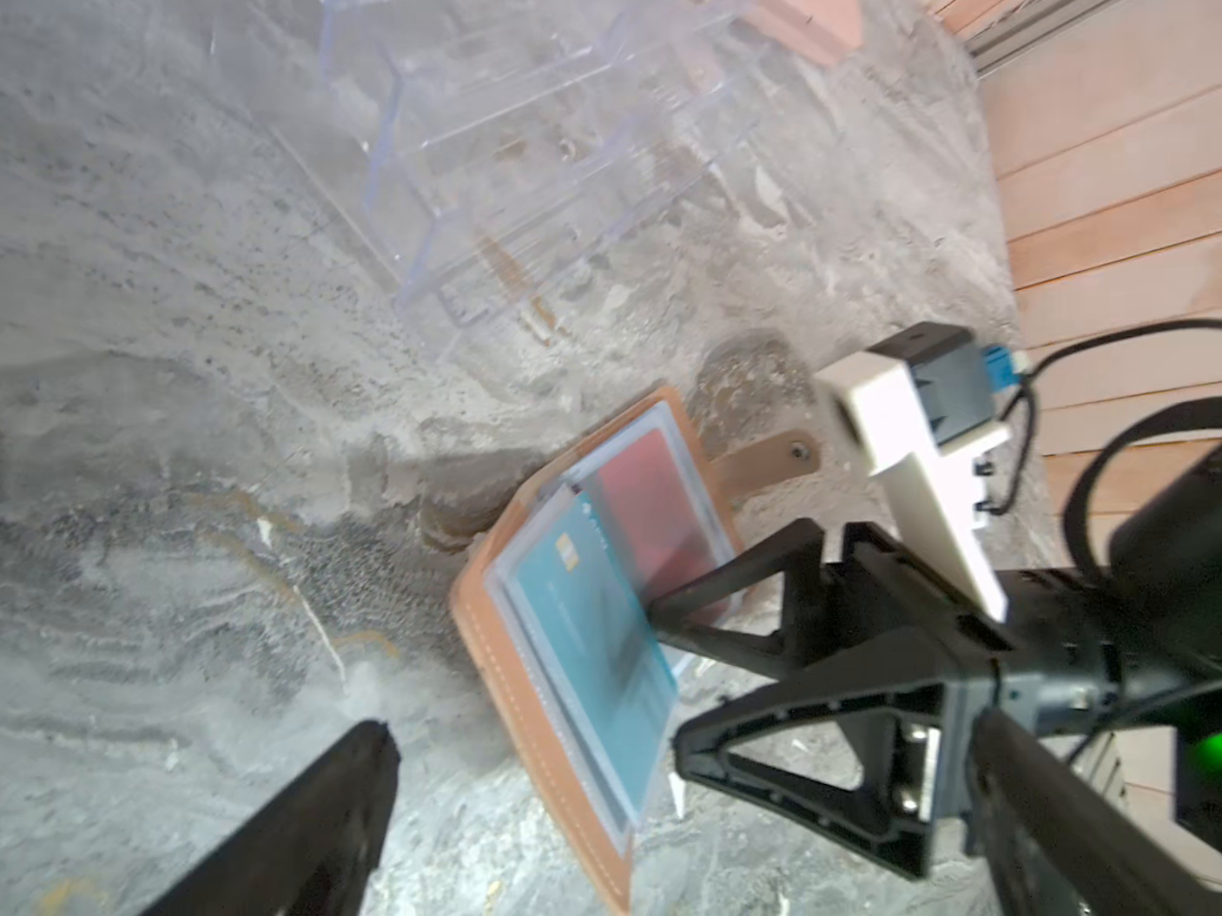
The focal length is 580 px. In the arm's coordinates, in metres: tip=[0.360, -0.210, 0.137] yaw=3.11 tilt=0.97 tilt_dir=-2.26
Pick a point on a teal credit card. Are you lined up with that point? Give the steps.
Teal credit card: pixel (575, 602)
Going straight down, the gripper lands at: (475, 672)
Error right in the image ~ 0.041 m
Error up in the image ~ 0.014 m
Image right, in the arm's axes = (cos(yaw), sin(yaw)) = (cos(3.11), sin(3.11)) = (-1.000, 0.032)
Image up, in the arm's axes = (-sin(yaw), cos(yaw)) = (-0.032, -1.000)
Move = error right * image right + error up * image up = 0.041 * (-1.000, 0.032) + 0.014 * (-0.032, -1.000) = (-0.041, -0.013) m
Goal = tip + move = (0.360, -0.210) + (-0.041, -0.013) = (0.319, -0.223) m
Length of the move = sqrt((-0.041)**2 + (-0.013)**2) = 0.043 m
Lined up (within 0.02 m)? 0.043 >= 0.02, so no
